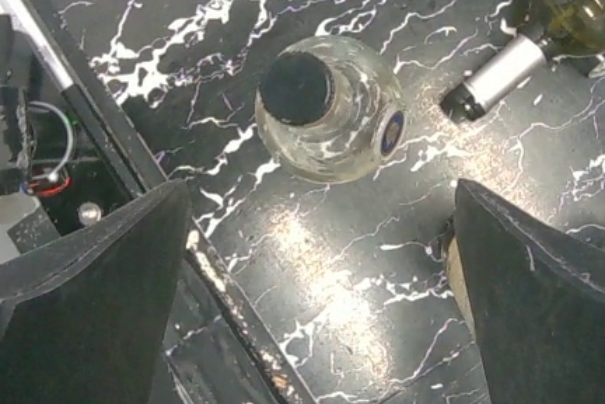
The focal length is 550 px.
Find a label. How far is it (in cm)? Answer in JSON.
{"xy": [391, 136], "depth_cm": 31.4}
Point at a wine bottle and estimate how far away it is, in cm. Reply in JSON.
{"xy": [574, 18], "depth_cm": 38.1}
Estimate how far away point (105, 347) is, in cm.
9.5
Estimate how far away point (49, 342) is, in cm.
7.6
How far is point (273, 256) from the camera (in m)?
0.460
